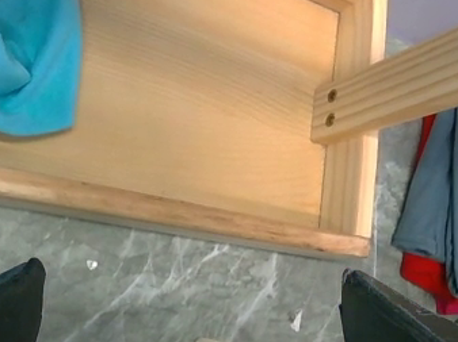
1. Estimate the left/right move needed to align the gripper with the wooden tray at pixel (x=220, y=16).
Right by 9 millimeters.
